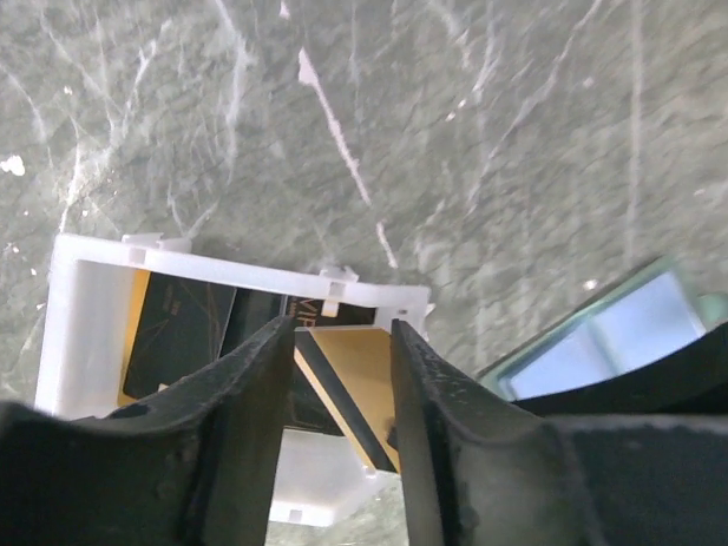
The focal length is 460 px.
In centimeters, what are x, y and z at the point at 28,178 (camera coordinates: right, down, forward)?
(-19.4, -5.5, 26.3)

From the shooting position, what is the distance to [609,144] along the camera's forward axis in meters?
0.30

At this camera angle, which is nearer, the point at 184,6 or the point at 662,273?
the point at 184,6

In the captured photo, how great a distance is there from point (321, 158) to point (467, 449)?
255mm

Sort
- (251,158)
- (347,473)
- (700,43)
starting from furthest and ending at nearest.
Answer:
(700,43), (251,158), (347,473)

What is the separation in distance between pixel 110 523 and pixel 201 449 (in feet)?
0.06

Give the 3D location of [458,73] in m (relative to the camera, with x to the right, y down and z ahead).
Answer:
(0.058, -0.123, 0.285)

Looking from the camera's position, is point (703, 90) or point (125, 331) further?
point (703, 90)

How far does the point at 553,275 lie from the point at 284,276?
189 millimetres

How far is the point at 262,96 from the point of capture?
0.897ft

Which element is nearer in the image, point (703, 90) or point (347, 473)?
point (347, 473)

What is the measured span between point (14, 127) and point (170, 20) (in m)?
0.11

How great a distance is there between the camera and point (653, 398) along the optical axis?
0.13 m

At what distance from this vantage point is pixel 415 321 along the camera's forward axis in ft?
0.85

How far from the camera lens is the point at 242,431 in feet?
0.28

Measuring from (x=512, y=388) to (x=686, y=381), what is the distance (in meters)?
0.18

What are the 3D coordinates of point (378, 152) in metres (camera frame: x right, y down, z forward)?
(0.009, -0.074, 0.284)

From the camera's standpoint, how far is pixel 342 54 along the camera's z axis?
27.6 centimetres

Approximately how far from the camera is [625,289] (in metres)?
0.31

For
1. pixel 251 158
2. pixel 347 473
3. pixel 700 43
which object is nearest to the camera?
pixel 347 473

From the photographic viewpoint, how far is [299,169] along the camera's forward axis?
0.28m

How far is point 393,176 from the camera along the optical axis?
0.29m

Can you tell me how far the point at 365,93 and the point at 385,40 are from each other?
34 mm
